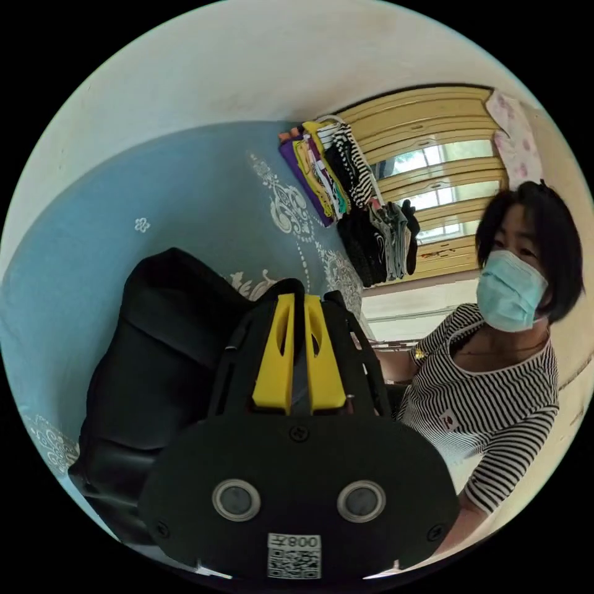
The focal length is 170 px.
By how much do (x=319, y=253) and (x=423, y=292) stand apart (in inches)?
96.39

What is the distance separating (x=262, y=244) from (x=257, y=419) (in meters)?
0.409

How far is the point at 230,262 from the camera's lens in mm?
326

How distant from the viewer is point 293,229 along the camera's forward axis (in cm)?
53.8

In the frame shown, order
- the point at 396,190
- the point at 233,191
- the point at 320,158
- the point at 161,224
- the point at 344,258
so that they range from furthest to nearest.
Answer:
the point at 396,190
the point at 344,258
the point at 320,158
the point at 233,191
the point at 161,224

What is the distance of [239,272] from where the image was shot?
13.44 inches

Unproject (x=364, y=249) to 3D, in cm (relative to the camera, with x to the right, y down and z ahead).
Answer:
(35.5, -29.3, 90.7)

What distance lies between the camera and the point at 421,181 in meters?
1.139

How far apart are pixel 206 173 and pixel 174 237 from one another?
0.180 metres

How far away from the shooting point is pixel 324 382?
0.227ft

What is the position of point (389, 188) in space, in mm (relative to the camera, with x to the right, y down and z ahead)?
(850, -1084, 1339)

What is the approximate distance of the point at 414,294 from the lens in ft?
7.917

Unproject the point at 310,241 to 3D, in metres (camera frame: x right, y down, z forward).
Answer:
(0.035, -0.220, 0.616)

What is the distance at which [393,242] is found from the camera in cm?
84.5

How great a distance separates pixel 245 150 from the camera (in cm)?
39.1

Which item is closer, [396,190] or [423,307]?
[396,190]

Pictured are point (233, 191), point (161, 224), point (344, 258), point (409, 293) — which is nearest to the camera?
point (161, 224)

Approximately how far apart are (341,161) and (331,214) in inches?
9.56

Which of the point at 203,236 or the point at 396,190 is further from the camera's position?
the point at 396,190

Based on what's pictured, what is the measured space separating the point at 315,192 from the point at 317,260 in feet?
1.023

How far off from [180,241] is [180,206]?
70mm

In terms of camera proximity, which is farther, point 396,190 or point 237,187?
point 396,190

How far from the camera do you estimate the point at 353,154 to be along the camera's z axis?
518 millimetres
